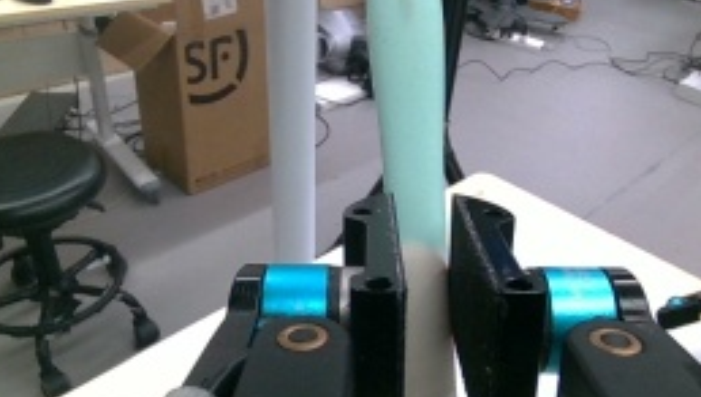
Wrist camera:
> What is the true 3D distance from the spot at (63, 303) to the spot at (395, 387) (centimetres)? A rough figure will do.
Around 142cm.
> Estimate the distance between the camera and the spot at (645, 180). Report lengths in centimetres. A rough figure will do.
219cm from the camera.
> The spot at (370, 178) is how far from the camera (centimetres)? A rough figure will do.
It's about 204cm away.
> How far from the camera would you say the spot at (523, 368) is (centimetres)? A rough figure will do.
8cm from the camera.
> Of the two, the spot at (148, 126) and the spot at (63, 303), which one is farther back?
The spot at (148, 126) sits farther back.
> Is the spot at (626, 251) more in the foreground than the spot at (395, 387)? Yes or no?
No
> Tell me the distance between the spot at (645, 180) and the spot at (370, 178). Report lengths in centimetres. A rough figure will do.
approx 105cm
